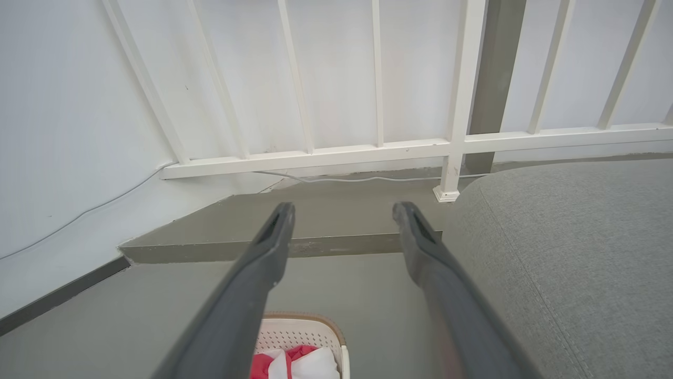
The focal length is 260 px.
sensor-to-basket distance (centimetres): 47.3
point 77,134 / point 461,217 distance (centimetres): 89.6
